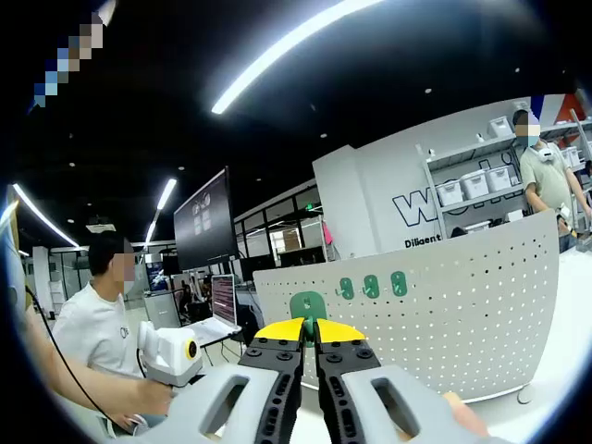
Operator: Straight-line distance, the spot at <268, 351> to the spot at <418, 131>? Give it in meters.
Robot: Straight line: 3.17m.
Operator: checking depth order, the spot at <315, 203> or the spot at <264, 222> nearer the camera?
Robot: The spot at <315, 203> is closer to the camera.
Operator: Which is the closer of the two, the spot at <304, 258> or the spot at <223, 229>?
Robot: The spot at <223, 229>, I think.
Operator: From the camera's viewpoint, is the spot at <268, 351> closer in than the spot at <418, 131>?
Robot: Yes.
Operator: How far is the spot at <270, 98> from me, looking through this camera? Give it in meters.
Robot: 1.78m.
